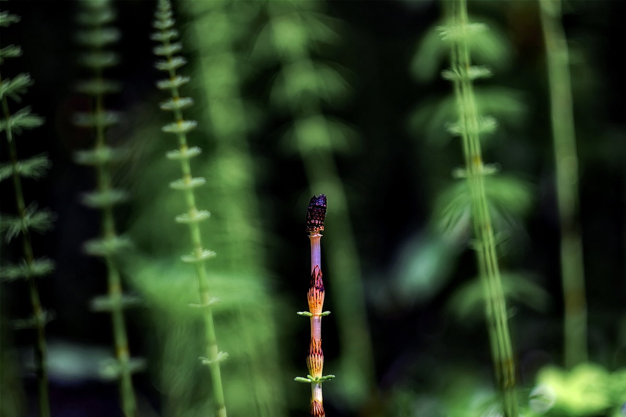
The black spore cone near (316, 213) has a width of 0.4 inches.
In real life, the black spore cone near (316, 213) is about 0.8 inches long.
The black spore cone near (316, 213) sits 19.0 inches from the camera.
